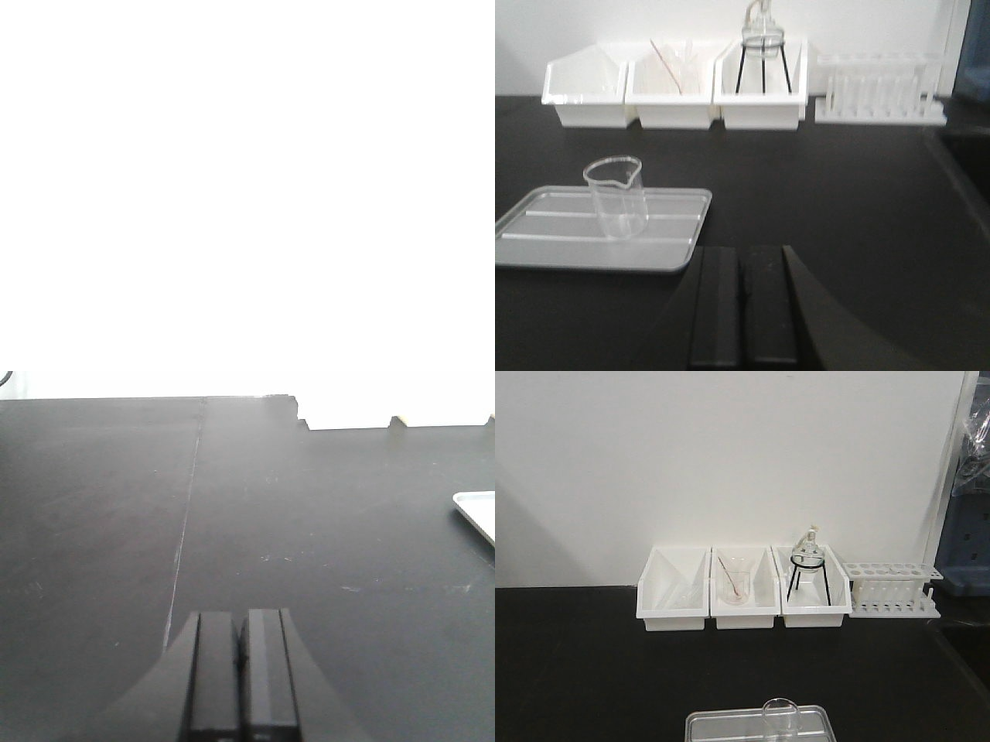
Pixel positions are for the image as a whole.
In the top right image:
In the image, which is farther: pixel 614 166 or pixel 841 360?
pixel 614 166

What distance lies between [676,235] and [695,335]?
1.115ft

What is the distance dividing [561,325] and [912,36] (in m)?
0.78

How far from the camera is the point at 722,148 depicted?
62.3cm

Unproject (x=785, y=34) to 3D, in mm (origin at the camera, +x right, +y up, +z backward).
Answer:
(91, 298, -816)

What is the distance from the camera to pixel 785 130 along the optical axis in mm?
683

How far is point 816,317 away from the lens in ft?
0.26

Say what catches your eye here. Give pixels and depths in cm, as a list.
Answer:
- silver tray (541,247): 40.2 cm
- black table (843,202): 46.9 cm

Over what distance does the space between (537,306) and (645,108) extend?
439 mm

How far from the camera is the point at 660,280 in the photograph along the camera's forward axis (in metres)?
0.35

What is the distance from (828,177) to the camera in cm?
52.4

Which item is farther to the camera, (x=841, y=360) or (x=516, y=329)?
(x=516, y=329)

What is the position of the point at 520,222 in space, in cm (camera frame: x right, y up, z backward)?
(-25.5, -5.6, -44.4)

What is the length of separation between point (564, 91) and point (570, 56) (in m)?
0.08

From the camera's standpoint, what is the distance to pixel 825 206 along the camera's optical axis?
46.0cm

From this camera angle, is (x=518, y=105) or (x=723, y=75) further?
(x=518, y=105)

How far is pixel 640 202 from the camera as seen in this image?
426 mm

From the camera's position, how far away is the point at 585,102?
0.70 metres
